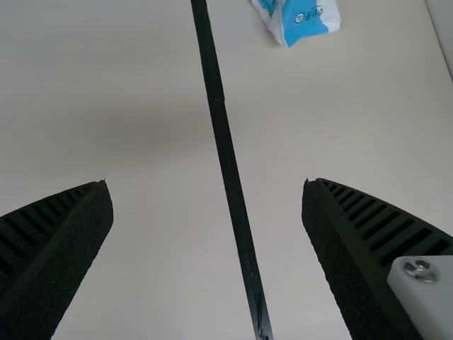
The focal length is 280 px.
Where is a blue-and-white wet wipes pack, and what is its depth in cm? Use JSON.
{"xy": [291, 20], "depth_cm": 31.7}
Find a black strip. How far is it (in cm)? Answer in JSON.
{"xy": [211, 71], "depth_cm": 32.1}
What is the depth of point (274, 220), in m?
0.298
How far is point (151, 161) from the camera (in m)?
0.293
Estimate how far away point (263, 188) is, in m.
0.303
